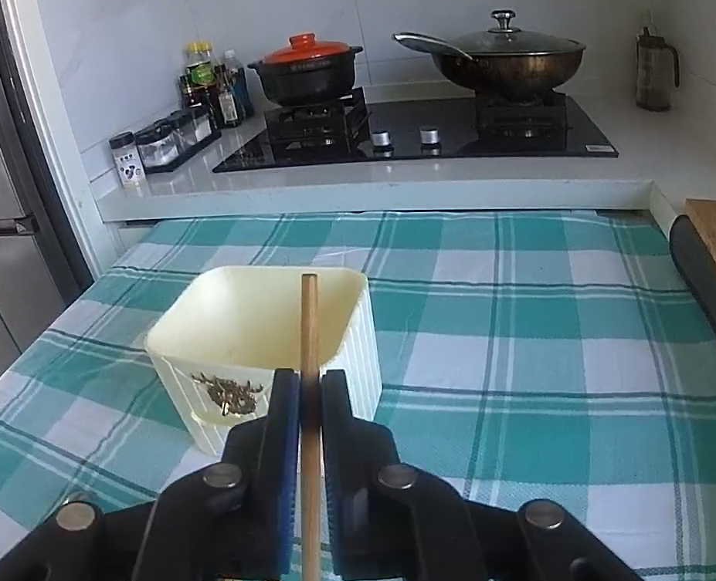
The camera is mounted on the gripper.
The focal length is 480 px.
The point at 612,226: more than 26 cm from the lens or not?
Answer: Yes.
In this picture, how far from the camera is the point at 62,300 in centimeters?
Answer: Approximately 100.4 cm.
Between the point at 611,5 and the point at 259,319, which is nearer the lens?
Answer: The point at 259,319.
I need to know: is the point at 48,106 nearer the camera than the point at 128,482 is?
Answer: No.
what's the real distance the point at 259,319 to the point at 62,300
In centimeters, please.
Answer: Approximately 84.6 cm.
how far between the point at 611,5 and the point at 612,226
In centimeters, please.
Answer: Approximately 72.0 cm.
